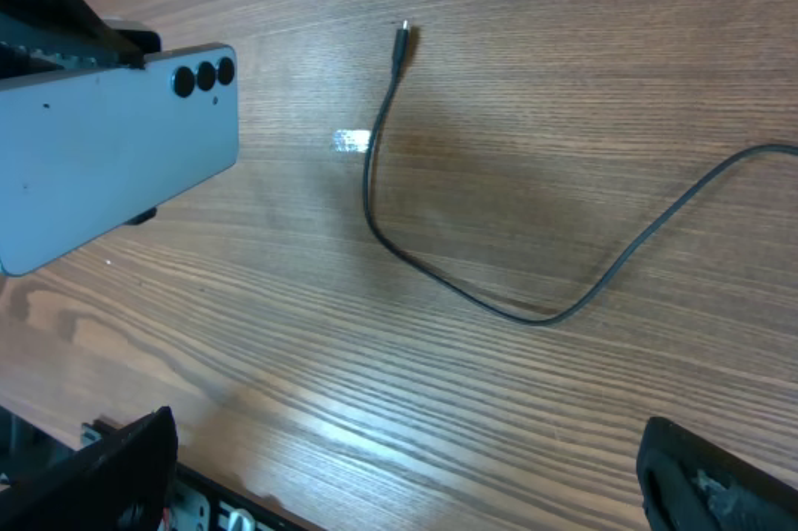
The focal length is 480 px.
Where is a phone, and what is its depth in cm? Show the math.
Position in the image: (74, 146)
Edges: (81, 70), (109, 229)
Size in the image = √((109 - 81)² + (229 - 70)²) = 161 px
Real size ≈ 6.7 cm
Depth = focal length × real size / size in the image = 480 × 6.7 / 161 = 20.0 cm
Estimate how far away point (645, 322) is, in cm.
30.5
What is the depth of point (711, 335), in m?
0.289
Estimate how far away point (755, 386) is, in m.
0.278
